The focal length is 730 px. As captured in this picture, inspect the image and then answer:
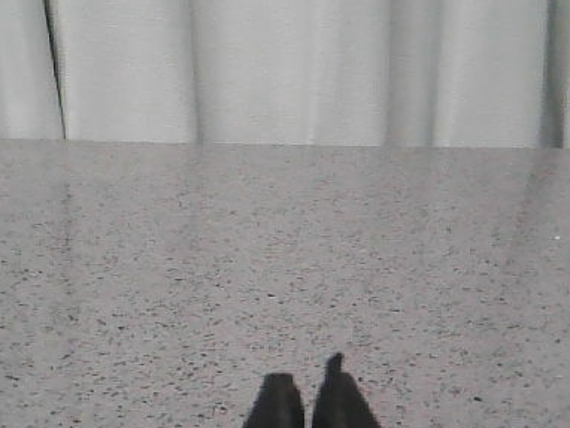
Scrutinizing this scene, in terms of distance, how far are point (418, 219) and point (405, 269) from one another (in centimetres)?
7.6

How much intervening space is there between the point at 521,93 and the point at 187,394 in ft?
1.48

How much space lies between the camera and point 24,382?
29.1 centimetres

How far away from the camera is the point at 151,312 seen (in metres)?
0.34

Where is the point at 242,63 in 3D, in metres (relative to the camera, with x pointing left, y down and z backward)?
(0.035, -0.126, -0.618)

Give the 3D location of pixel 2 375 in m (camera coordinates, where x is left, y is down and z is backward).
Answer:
(0.111, 0.063, -0.295)

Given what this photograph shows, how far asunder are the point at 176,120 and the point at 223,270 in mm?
253

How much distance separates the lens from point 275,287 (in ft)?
1.21

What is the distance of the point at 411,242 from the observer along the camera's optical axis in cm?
42.8

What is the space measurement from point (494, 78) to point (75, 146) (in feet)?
1.14

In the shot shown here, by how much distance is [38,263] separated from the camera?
0.39m

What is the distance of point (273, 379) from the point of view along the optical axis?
11.0 cm

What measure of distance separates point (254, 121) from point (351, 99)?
0.287 ft

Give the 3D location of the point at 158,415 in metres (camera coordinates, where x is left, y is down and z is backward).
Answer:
(0.046, 0.074, -0.271)

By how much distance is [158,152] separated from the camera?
579 millimetres

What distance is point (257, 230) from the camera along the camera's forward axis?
438 millimetres

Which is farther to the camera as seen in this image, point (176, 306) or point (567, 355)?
point (176, 306)

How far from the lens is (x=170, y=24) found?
1.909ft

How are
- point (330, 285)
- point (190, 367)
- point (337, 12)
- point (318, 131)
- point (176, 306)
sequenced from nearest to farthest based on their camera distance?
1. point (190, 367)
2. point (176, 306)
3. point (330, 285)
4. point (337, 12)
5. point (318, 131)

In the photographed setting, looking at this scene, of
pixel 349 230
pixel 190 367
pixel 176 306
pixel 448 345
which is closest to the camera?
pixel 190 367

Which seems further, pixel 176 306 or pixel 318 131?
pixel 318 131

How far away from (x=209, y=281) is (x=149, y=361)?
2.98 inches
